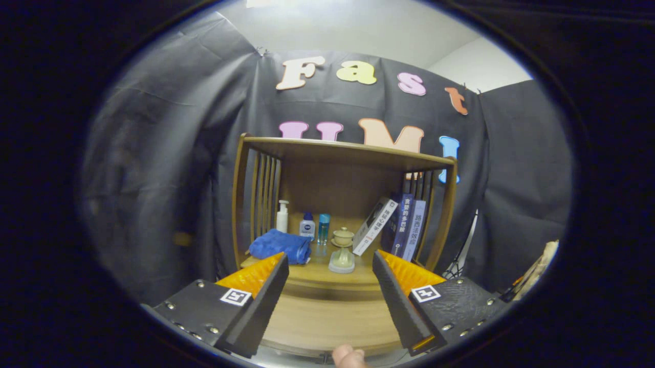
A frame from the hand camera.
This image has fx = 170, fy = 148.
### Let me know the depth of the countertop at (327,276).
395 millimeters.

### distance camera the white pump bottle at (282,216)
619 millimeters.

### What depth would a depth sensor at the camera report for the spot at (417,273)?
95 millimeters.

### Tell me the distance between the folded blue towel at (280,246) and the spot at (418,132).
854 millimeters.

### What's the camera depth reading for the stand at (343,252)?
459 millimeters.

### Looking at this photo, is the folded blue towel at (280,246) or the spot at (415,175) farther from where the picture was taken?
The spot at (415,175).

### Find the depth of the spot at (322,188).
710 millimeters.

